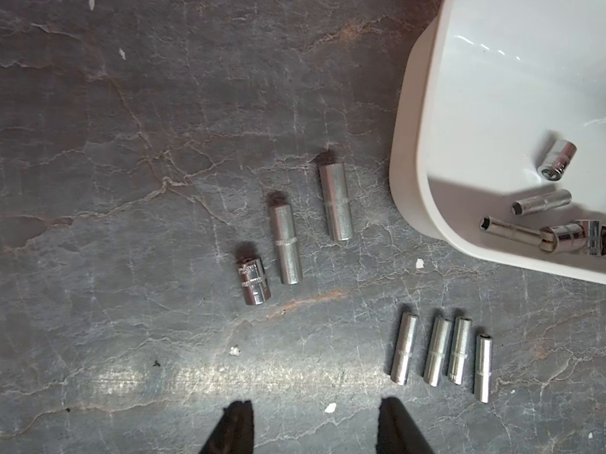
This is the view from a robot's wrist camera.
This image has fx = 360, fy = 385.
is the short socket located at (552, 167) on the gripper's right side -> Yes.
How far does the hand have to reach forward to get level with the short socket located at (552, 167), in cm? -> About 20.1 cm.
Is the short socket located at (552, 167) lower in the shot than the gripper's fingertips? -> No.
